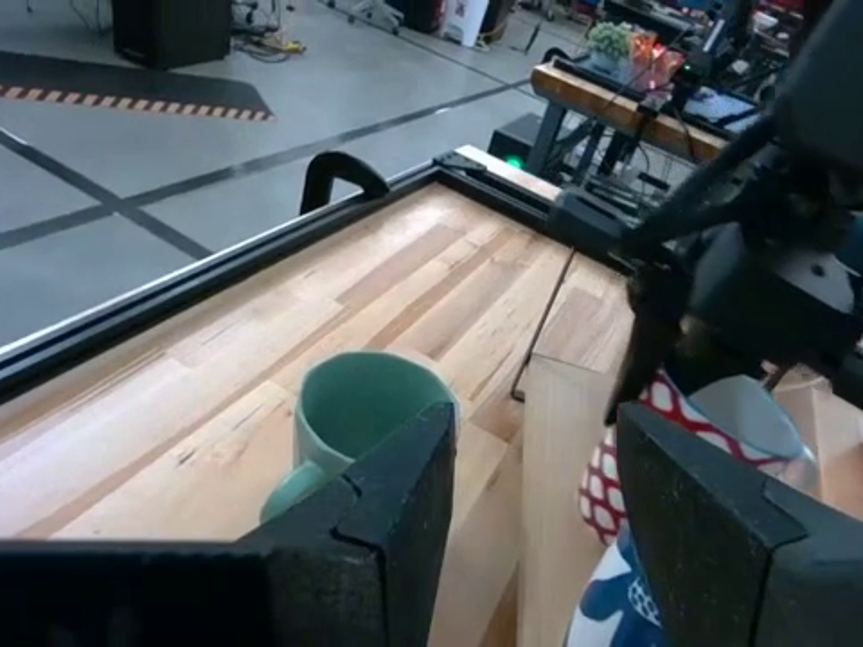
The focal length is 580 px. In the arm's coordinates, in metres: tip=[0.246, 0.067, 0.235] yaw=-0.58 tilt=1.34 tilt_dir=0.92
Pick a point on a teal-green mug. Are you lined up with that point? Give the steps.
Teal-green mug: pixel (369, 389)
Spot straight below the gripper: below the image
Error right in the image ~ -0.038 m
Error up in the image ~ 0.194 m
Image right, in the arm's axes = (cos(yaw), sin(yaw)) = (cos(-0.58), sin(-0.58)) = (0.836, -0.548)
Image up, in the arm's axes = (-sin(yaw), cos(yaw)) = (0.548, 0.836)
Move = error right * image right + error up * image up = -0.038 * (0.836, -0.548) + 0.194 * (0.548, 0.836) = (0.075, 0.183) m
New position = tip + move = (0.246, 0.067) + (0.075, 0.183) = (0.321, 0.250) m
Length of the move = sqrt(0.075**2 + 0.183**2) = 0.198 m
Lined up (within 0.02 m)? 0.198 >= 0.02, so no
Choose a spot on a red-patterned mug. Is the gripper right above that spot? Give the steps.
Red-patterned mug: pixel (752, 430)
Spot straight below the gripper: below the image
Error right in the image ~ 0.153 m
Error up in the image ~ 0.136 m
Image right, in the arm's axes = (cos(yaw), sin(yaw)) = (cos(-0.58), sin(-0.58)) = (0.836, -0.548)
Image up, in the arm's axes = (-sin(yaw), cos(yaw)) = (0.548, 0.836)
Move = error right * image right + error up * image up = 0.153 * (0.836, -0.548) + 0.136 * (0.548, 0.836) = (0.202, 0.030) m
New position = tip + move = (0.246, 0.067) + (0.202, 0.030) = (0.448, 0.097) m
Length of the move = sqrt(0.202**2 + 0.030**2) = 0.204 m
Lined up (within 0.02 m)? 0.204 >= 0.02, so no
